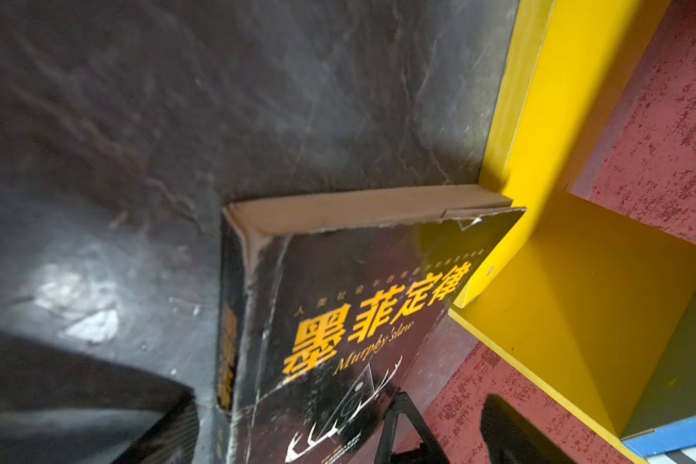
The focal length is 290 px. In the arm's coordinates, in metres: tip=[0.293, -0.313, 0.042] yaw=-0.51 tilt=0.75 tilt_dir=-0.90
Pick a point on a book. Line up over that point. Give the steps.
Book: pixel (347, 271)
Spot straight below the gripper: (305, 373)
Gap right in the image ≈ 0.017 m
Gap up in the image ≈ 0.039 m
Image right, in the arm's axes = (cos(yaw), sin(yaw)) = (cos(-0.51), sin(-0.51)) = (0.873, -0.488)
Image up, in the arm's axes = (-sin(yaw), cos(yaw)) = (0.488, 0.873)
Move = gap right × image right + gap up × image up = 0.017 × (0.873, -0.488) + 0.039 × (0.488, 0.873) = (0.034, 0.026) m
Target = tip + move = (0.293, -0.313) + (0.034, 0.026) = (0.327, -0.287) m
Distance to move = √(0.034² + 0.026²) = 0.043 m
Already lined up (within 0.02 m)? 0.043 ≥ 0.02, so no
